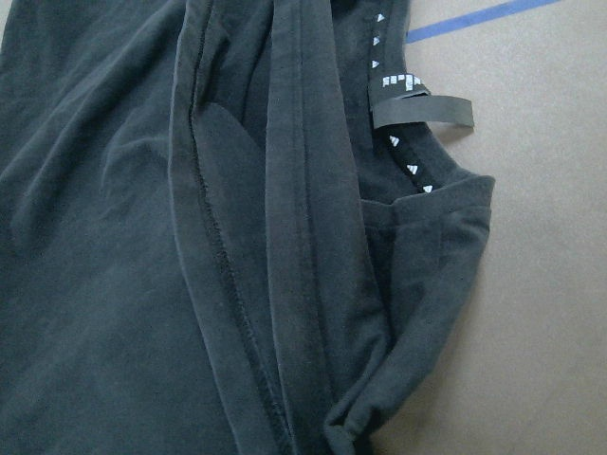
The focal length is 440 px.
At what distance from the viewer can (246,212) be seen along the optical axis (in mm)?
246

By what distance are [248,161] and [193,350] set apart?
0.11 m

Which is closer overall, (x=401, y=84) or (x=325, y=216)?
(x=325, y=216)

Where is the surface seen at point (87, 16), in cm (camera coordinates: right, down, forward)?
(-18.5, -17.9, 37.2)

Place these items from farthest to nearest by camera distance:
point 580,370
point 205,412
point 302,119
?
1. point 302,119
2. point 205,412
3. point 580,370

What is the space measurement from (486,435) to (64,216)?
0.28 metres

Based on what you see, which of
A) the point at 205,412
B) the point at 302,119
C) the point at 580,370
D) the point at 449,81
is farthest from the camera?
the point at 449,81

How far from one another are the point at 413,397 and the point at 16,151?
0.34 metres

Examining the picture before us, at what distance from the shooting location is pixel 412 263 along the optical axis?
204 millimetres

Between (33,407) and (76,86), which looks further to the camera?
(76,86)

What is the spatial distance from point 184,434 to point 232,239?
0.10 metres

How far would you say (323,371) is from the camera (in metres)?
0.19

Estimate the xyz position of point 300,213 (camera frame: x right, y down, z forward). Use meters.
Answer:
(-0.002, -0.006, 0.211)

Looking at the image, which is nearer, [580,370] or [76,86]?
[580,370]

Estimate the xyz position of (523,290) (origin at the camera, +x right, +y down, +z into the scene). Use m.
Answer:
(0.098, 0.029, 0.198)

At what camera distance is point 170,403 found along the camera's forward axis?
216 millimetres

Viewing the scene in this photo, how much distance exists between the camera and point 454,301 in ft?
0.62

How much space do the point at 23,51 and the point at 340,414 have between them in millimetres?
396

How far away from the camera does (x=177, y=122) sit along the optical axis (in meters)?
0.27

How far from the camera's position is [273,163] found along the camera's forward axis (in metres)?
0.22

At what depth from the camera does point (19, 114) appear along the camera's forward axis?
1.161ft

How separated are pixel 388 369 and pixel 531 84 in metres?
0.17

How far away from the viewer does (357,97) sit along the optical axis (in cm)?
25.5
